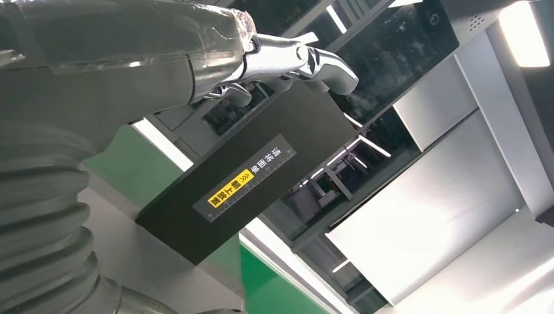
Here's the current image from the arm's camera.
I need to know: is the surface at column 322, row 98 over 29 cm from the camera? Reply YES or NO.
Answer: YES
